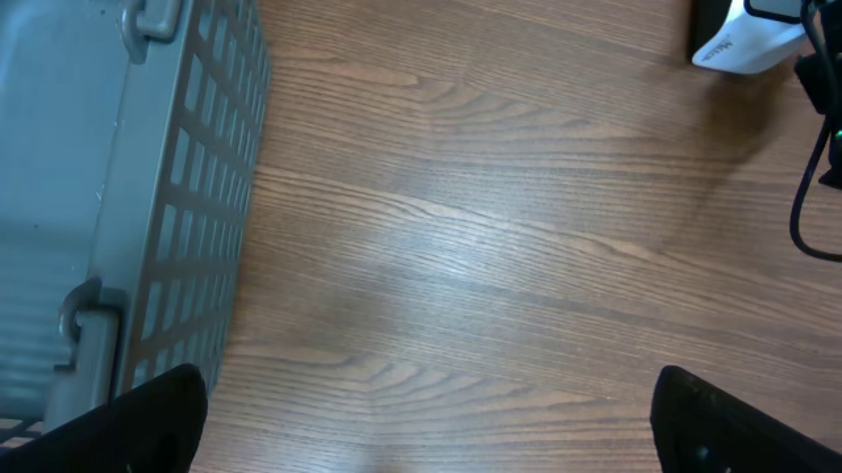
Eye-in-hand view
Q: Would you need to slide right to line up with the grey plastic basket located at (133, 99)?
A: No.
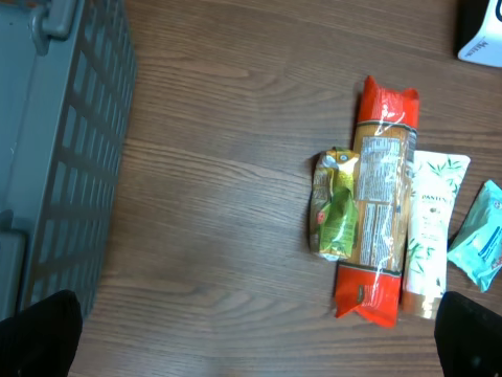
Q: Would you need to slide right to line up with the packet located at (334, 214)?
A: Yes.
